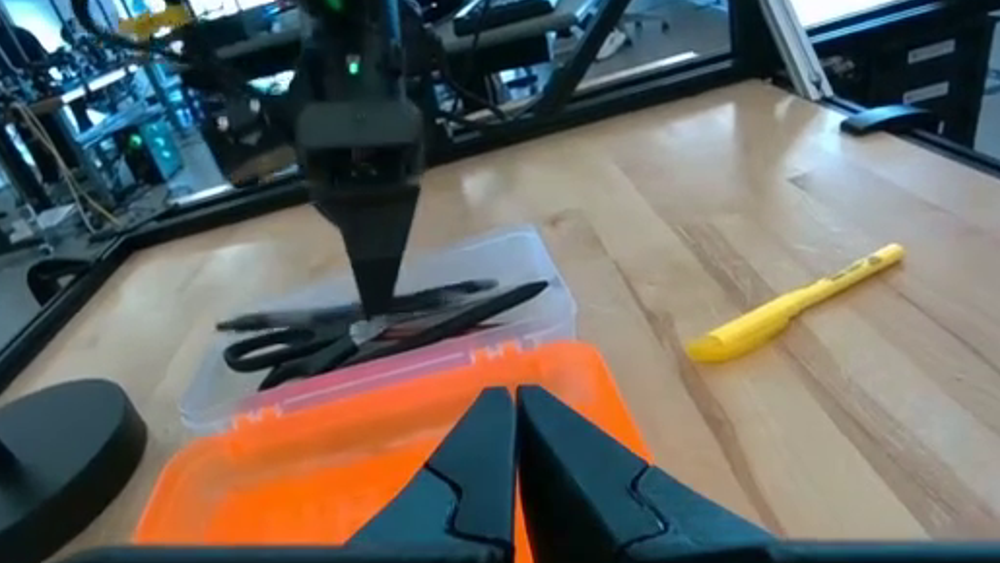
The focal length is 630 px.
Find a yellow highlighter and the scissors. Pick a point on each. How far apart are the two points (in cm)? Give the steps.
Yellow highlighter: pixel (748, 331), depth ≈ 31.7 cm
Scissors: pixel (309, 346), depth ≈ 39.1 cm
Offset across the image ≈ 23.9 cm
Depth offset = 39.1 - 31.7 = 7.4 cm
Total distance = √(offset across the image² + depth offset²) = √(23.9² + 7.4²) = 25.0 cm
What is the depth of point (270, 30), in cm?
114.5
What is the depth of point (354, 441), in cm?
32.1
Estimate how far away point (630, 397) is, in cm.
31.4
